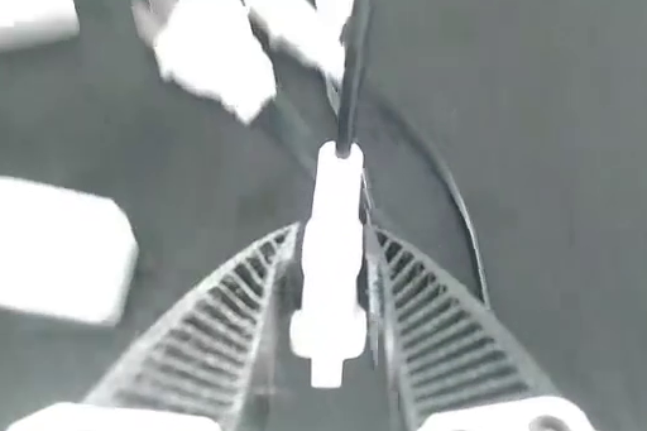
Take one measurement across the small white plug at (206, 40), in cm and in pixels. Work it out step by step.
Physical span ≈ 4.1 cm
Endpoints: (158, 65), (248, 20)
Span in the image = √((248 − 158)² + (65 − 20)²) = 101 px
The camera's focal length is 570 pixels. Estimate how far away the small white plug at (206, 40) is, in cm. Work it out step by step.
Distance from the camera = focal length × physical span / span in the image = 570 × 4.1 / 101 = 23.1 cm
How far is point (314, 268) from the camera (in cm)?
11.5
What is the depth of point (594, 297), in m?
0.250
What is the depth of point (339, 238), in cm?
11.7
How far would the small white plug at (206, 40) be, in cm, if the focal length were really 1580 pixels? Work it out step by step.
Distance from the camera = focal length × physical span / span in the image = 1580 × 4.1 / 101 = 64.1 cm
